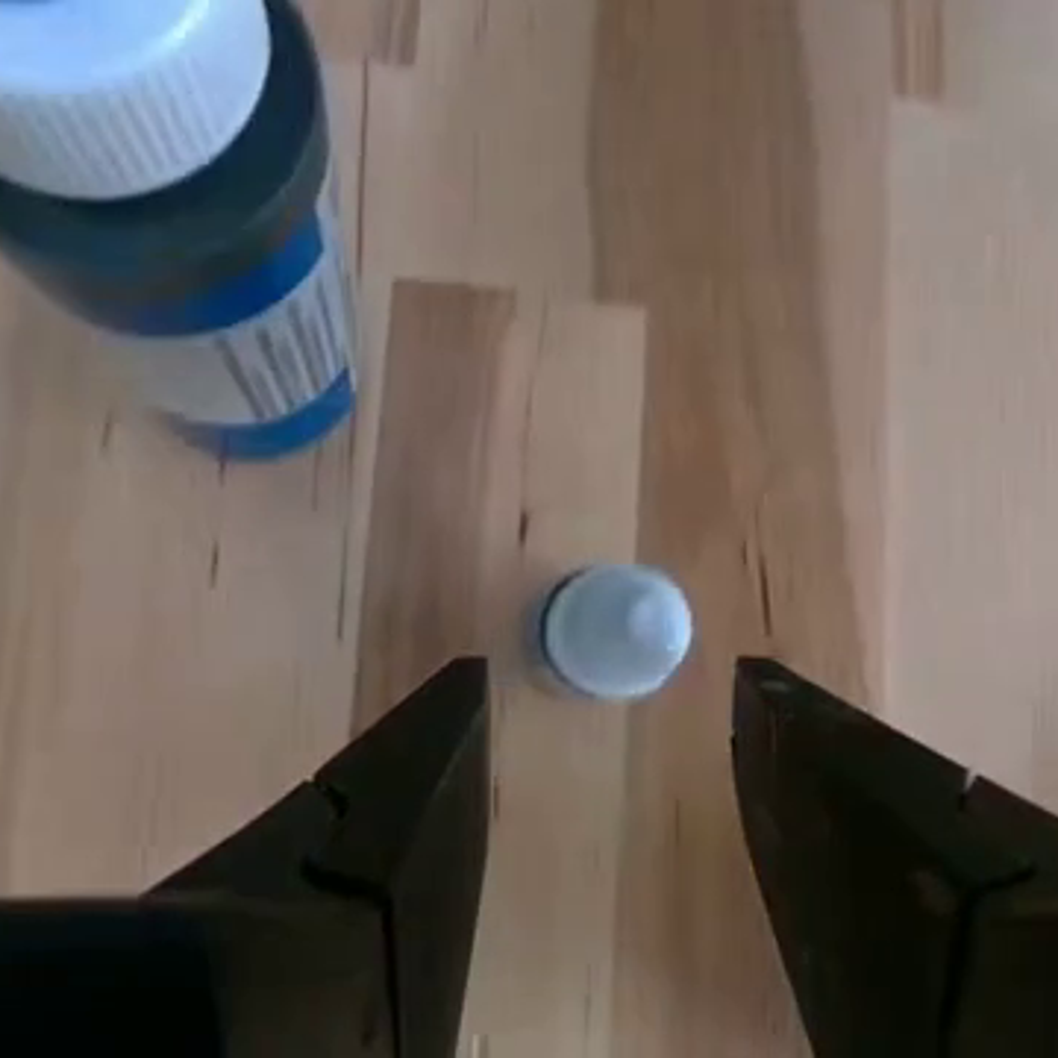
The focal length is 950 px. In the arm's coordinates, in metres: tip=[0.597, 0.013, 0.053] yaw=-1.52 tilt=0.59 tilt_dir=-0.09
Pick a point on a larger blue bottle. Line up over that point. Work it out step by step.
Larger blue bottle: pixel (136, 207)
Where the gripper would land: (568, 706)
Offset right in the image ~ -0.045 m
Offset up in the image ~ 0.036 m
Image right, in the arm's axes = (cos(yaw), sin(yaw)) = (cos(-1.52), sin(-1.52)) = (0.051, -0.999)
Image up, in the arm's axes = (-sin(yaw), cos(yaw)) = (0.999, 0.051)
Move = offset right * image right + offset up * image up = -0.045 * (0.051, -0.999) + 0.036 * (0.999, 0.051) = (0.034, 0.047) m
New position = tip + move = (0.597, 0.013) + (0.034, 0.047) = (0.631, 0.060) m
Distance to move = sqrt(0.034**2 + 0.047**2) = 0.058 m
Lined up before the move (within 0.02 m)? 0.058 >= 0.02, so no
